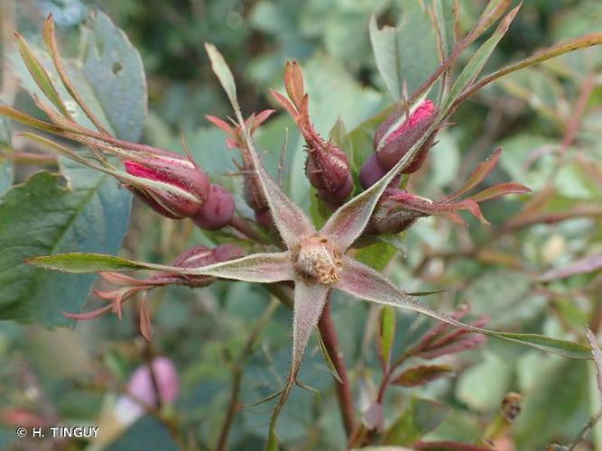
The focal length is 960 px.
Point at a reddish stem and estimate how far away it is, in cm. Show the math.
Position in the image: (340, 369)
Edge pixels: (326, 304), (351, 433)
Size in pixels = √((351 − 326)² + (433 − 304)²) = 131 px
Real size ≈ 1.4 cm
Depth = focal length × real size ÷ size in pixels = 960 × 1.4 ÷ 131 = 10.3 cm
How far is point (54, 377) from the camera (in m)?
0.20
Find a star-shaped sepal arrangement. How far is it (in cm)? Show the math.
Position in the image: (309, 256)
Edge pixels: (29, 261), (588, 351)
Size in pixels = √((588 − 29)² + (351 − 261)²) = 566 px
Real size ≈ 5.0 cm
Depth = focal length × real size ÷ size in pixels = 960 × 5.0 ÷ 566 = 8.5 cm
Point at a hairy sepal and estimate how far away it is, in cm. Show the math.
Position in the image: (223, 270)
Edge pixels: (26, 261), (293, 271)
Size in pixels = √((293 − 26)² + (271 − 261)²) = 267 px
Real size ≈ 2.3 cm
Depth = focal length × real size ÷ size in pixels = 960 × 2.3 ÷ 267 = 8.3 cm
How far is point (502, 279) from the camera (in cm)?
17.3
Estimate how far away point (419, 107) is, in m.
0.09
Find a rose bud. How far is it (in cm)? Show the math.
Position in the image: (317, 148)
Edge pixels: (284, 67), (342, 202)
Size in pixels = √((342 − 284)² + (202 − 67)²) = 147 px
Real size ≈ 1.4 cm
Depth = focal length × real size ÷ size in pixels = 960 × 1.4 ÷ 147 = 9.1 cm
